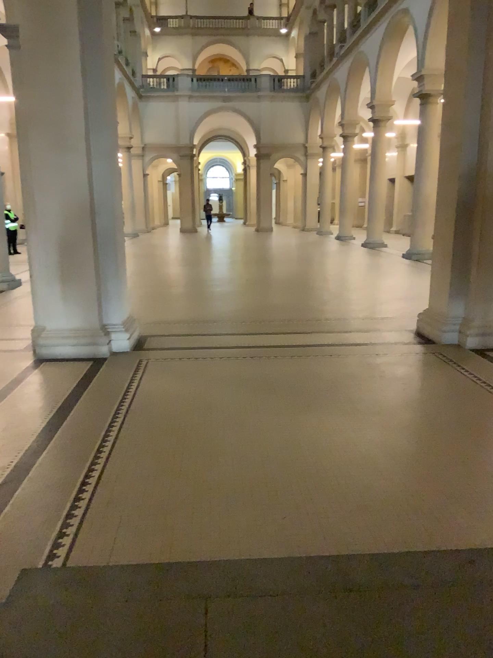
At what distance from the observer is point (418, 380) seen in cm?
460

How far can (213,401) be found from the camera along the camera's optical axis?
4.22 meters

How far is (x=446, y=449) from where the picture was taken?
132 inches

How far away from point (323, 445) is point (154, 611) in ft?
5.42

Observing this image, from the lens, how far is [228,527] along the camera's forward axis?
8.50 ft

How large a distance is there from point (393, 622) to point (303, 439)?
5.13ft

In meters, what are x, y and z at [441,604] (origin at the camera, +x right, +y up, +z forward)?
(0.75, -1.08, 2.10)

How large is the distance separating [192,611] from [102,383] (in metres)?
2.82

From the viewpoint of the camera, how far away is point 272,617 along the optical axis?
2033 mm

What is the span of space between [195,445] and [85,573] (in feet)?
4.18

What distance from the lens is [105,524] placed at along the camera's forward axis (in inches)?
103

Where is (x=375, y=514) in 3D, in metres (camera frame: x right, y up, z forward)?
(0.64, -0.94, 2.68)

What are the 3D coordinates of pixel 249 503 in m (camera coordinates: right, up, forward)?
(0.02, -0.93, 2.78)

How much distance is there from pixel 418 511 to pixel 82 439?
2.09 m

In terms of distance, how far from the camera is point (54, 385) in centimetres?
457

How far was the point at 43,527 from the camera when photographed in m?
2.58

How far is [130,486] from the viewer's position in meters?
2.96
